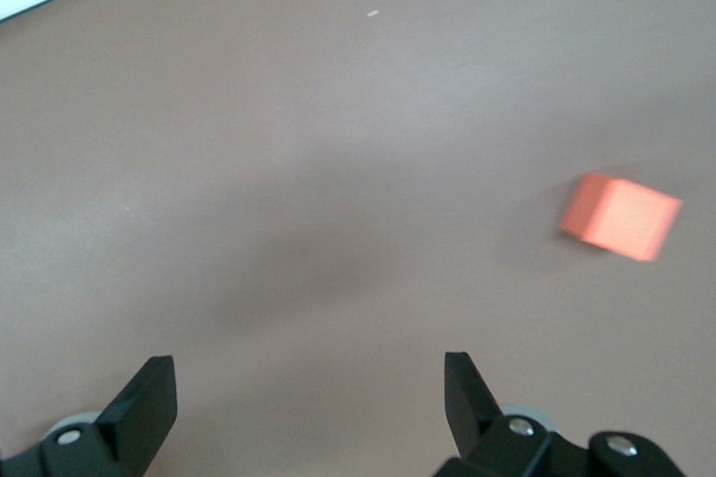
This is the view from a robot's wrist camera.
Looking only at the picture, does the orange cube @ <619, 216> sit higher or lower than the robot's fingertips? Higher
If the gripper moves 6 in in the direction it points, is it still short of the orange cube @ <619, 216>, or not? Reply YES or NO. YES
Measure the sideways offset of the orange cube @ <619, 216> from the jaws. Right: 26.6 cm
